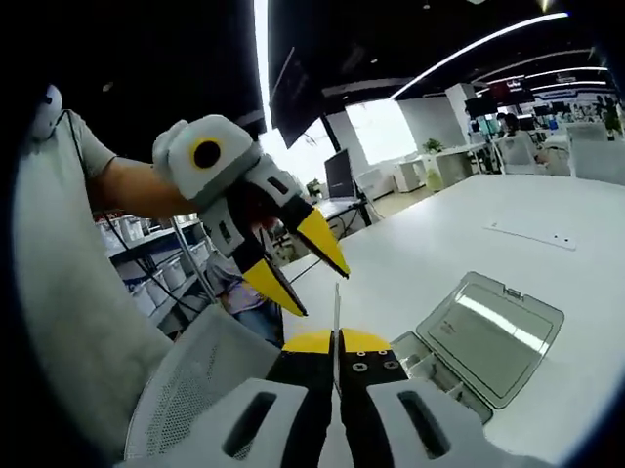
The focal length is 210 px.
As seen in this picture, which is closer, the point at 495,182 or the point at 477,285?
the point at 477,285

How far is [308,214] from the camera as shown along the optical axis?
0.15m

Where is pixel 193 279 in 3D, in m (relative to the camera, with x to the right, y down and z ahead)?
(-1.452, 0.448, 1.848)

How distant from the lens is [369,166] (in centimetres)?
442.0

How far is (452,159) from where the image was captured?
10.403 ft

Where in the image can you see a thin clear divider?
(337, 307)

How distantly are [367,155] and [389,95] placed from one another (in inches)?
70.76

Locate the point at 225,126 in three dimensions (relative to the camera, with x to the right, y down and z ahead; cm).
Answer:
(-7.8, -8.4, 12.4)

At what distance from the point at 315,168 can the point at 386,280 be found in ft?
12.30

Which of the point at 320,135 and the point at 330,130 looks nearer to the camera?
the point at 330,130

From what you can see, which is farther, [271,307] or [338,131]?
[338,131]

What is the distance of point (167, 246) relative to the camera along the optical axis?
67.21 inches

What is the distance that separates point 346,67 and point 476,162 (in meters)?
3.01

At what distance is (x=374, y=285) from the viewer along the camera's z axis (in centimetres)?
45.6

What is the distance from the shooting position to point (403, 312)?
333mm

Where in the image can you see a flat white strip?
(532, 234)

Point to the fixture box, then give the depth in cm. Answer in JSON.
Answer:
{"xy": [422, 363], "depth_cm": 17.8}

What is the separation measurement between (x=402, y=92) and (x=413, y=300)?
5.50 m

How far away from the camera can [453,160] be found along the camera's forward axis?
3174 mm

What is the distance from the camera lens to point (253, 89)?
92.89 inches
